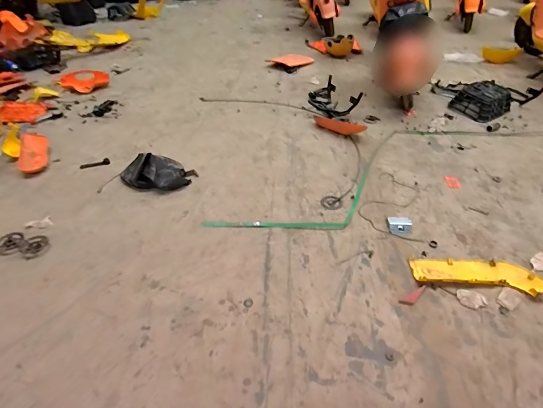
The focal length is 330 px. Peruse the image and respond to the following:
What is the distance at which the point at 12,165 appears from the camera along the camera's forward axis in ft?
4.885

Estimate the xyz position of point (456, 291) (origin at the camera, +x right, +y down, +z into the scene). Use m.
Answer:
(0.562, 0.265, 0.982)

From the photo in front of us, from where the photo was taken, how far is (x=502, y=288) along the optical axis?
0.987 meters

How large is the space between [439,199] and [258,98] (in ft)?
4.225

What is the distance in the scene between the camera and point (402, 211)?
1287 millimetres

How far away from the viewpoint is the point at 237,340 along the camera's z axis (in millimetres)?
897

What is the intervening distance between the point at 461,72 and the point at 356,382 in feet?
7.916

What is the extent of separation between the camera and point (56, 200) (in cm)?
131.3

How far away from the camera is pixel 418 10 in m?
1.717

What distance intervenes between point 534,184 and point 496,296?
2.321 ft

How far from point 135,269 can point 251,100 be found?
1.374 meters

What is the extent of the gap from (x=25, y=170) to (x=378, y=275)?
1475 millimetres

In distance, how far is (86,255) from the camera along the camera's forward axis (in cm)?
112.3

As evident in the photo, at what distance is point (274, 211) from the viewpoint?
1.302 metres

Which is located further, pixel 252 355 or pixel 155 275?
pixel 155 275

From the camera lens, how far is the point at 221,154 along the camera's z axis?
161.1cm

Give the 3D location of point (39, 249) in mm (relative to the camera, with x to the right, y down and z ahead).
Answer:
(-750, 146, 1131)

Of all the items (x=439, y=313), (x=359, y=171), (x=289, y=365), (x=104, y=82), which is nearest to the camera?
(x=289, y=365)

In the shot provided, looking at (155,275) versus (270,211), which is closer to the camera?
(155,275)

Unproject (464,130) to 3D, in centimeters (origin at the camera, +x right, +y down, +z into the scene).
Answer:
(104.7, -39.9, 175.9)

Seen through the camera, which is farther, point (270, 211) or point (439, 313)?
point (270, 211)

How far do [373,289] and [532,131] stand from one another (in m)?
1.475

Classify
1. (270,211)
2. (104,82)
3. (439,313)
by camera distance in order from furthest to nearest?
1. (104,82)
2. (270,211)
3. (439,313)
